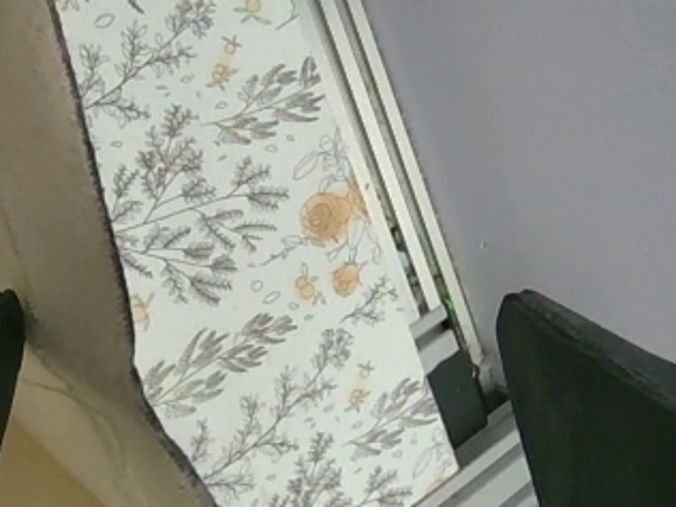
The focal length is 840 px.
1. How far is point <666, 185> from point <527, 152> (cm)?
8.7
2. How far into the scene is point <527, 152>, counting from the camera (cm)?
48.7
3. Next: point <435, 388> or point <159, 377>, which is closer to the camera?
point <159, 377>
